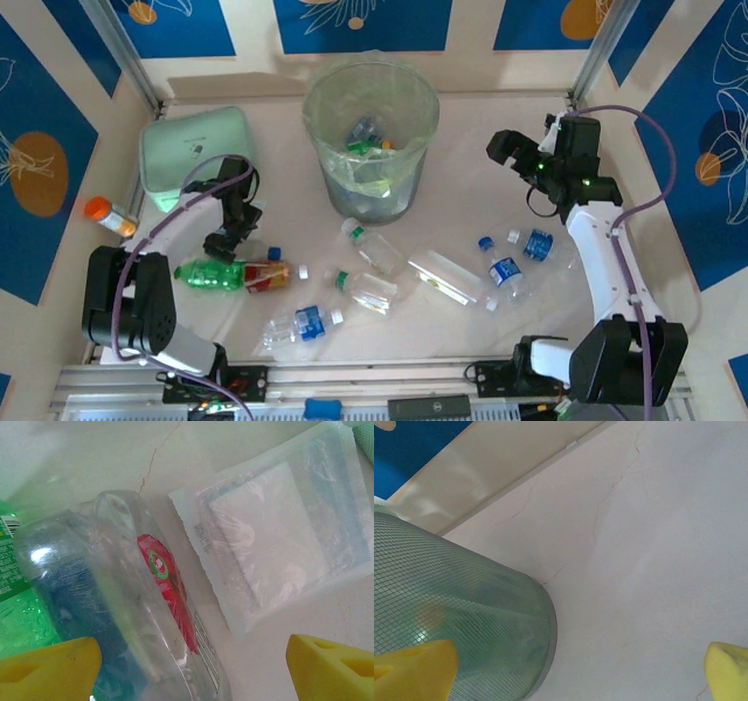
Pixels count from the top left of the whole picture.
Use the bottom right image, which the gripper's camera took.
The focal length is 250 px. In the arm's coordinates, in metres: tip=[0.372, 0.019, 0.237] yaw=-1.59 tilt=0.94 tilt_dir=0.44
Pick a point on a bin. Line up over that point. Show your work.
Bin: pixel (457, 621)
Where the gripper would land: (685, 654)
Error right in the image ≈ -0.172 m
Error up in the image ≈ 0.028 m
Image right, in the arm's axes = (cos(yaw), sin(yaw)) = (cos(-1.59), sin(-1.59)) = (-0.019, -1.000)
Image up, in the arm's axes = (-sin(yaw), cos(yaw)) = (1.000, -0.019)
Move = error right · image right + error up · image up = -0.172 · (-0.019, -1.000) + 0.028 · (1.000, -0.019) = (0.031, 0.171) m
Goal = tip + move = (0.372, 0.019) + (0.031, 0.171) = (0.403, 0.190) m
Length of the move = √(0.031² + 0.171²) = 0.174 m
Lined up before moving (within 0.02 m)? 0.174 ≥ 0.02, so no
